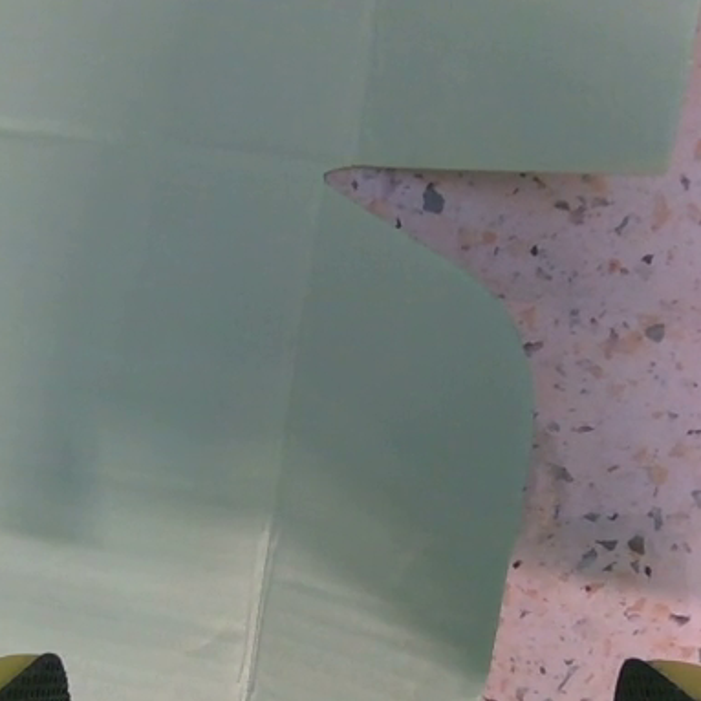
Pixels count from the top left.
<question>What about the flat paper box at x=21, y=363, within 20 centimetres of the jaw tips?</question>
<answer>yes</answer>
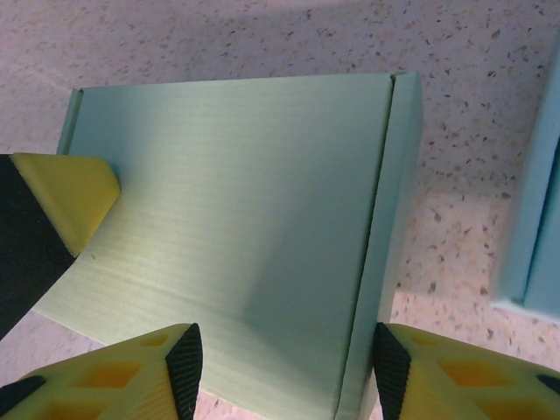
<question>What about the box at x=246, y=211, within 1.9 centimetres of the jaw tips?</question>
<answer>no</answer>
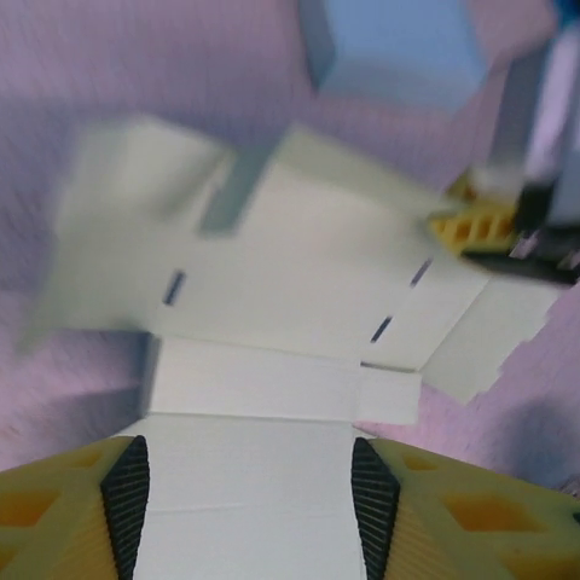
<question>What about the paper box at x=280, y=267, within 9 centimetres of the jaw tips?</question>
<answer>no</answer>
